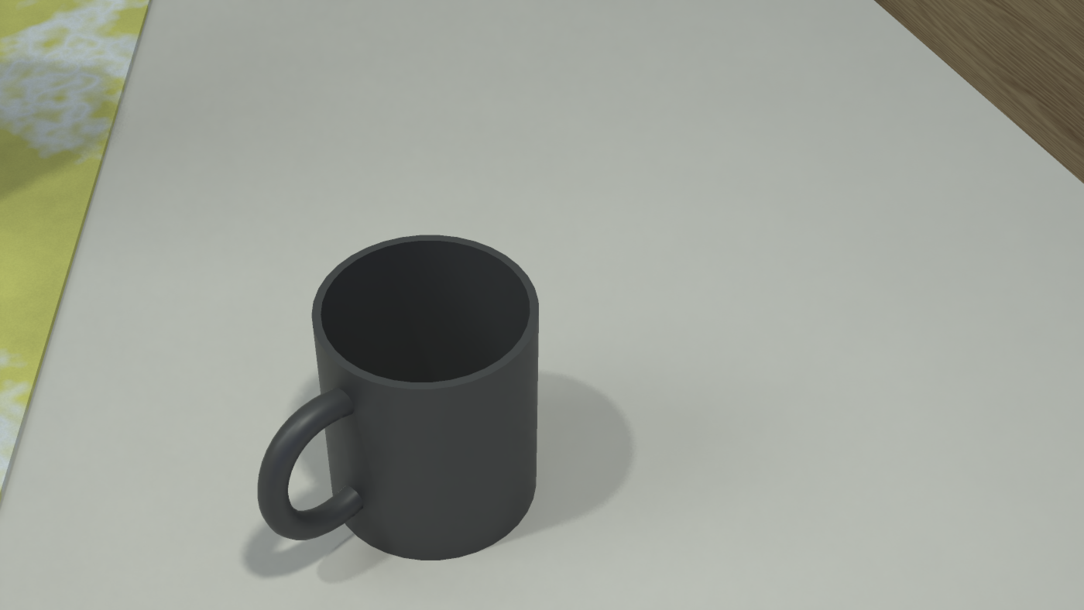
- the mug at (417, 436) longest dimension (centimeters): 11.2
- the mug at (417, 436) - width (centimeters): 7.5
